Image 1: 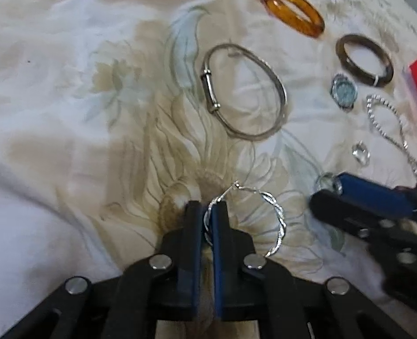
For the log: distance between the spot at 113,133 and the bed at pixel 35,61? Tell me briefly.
Just about 6 centimetres.

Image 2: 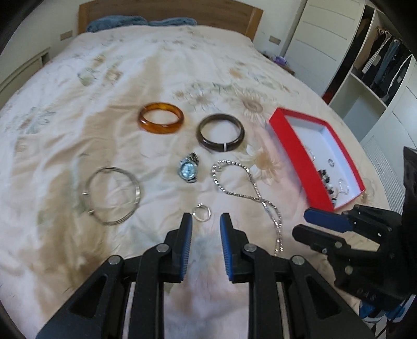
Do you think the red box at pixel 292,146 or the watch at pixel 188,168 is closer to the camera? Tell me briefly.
The watch.

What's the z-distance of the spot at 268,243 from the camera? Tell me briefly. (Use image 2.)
It's 17 centimetres away.

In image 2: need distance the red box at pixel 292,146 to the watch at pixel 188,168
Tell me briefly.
About 17 centimetres.

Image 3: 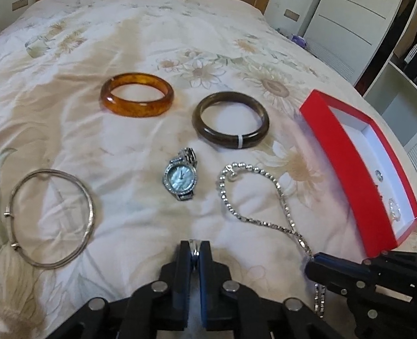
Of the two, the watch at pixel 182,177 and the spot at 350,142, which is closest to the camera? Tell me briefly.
The watch at pixel 182,177 is closer to the camera.

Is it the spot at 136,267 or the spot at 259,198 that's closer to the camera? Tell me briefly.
The spot at 136,267 sits closer.

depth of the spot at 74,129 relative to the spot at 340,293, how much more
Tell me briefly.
The spot at 74,129 is 4 centimetres farther back.

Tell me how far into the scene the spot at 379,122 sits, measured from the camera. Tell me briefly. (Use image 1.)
Its depth is about 21 centimetres.

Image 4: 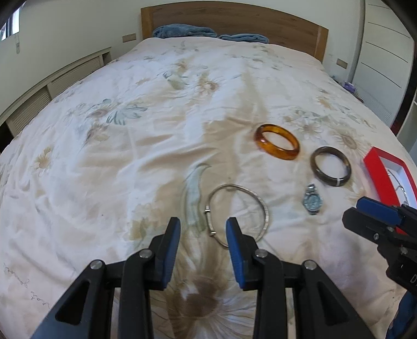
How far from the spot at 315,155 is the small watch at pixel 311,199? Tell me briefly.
About 9 centimetres.

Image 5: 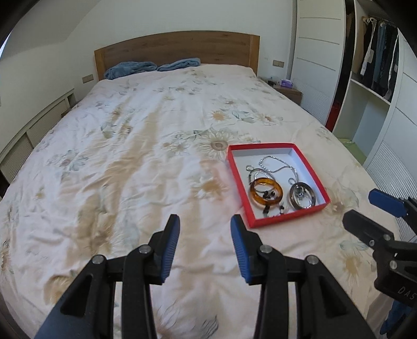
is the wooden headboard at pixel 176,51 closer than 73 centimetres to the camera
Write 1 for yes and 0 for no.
0

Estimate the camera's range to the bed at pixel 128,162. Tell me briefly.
I'd say 40 centimetres.

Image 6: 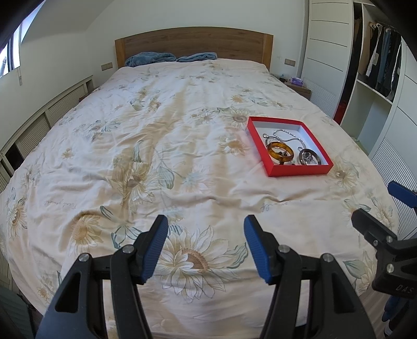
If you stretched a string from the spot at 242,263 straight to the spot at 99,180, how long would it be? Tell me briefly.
It's about 32 centimetres.

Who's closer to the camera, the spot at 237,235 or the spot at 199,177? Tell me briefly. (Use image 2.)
Pretty sure it's the spot at 237,235.

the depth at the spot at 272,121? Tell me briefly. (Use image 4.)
Close to 28 centimetres.

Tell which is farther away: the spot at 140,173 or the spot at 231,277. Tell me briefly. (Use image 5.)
The spot at 140,173 is further away.

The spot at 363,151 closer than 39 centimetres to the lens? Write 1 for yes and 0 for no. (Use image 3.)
1

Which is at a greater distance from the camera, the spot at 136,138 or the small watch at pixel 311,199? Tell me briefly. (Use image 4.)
The spot at 136,138 is more distant.

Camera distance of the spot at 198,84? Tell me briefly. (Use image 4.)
I'd say 37 centimetres.

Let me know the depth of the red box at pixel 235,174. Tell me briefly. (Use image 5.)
Approximately 35 centimetres.

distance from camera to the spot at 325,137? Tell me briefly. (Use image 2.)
The camera is 33 centimetres from the spot at 325,137.

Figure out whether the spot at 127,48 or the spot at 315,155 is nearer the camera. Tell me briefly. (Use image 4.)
That would be the spot at 315,155.

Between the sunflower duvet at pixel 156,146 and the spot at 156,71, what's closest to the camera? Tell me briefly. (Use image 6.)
The sunflower duvet at pixel 156,146 is in front.

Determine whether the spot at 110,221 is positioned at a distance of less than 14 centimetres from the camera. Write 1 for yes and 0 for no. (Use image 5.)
0

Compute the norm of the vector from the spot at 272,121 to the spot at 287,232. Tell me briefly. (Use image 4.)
Roughly 20 centimetres in a straight line.

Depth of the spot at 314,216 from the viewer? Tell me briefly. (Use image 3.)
About 16 centimetres.

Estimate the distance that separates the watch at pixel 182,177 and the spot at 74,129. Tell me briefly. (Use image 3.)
Around 10 centimetres.

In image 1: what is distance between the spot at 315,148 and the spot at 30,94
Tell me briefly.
17 centimetres or so.

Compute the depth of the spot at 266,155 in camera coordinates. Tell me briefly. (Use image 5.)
Close to 43 centimetres.

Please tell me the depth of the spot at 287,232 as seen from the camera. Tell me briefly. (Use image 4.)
Roughly 15 centimetres from the viewpoint.

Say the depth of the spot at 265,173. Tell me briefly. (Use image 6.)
It's 35 centimetres away.

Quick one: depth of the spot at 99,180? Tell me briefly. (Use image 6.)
Approximately 29 centimetres.

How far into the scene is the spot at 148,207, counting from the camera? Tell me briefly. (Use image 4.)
Maybe 14 centimetres.

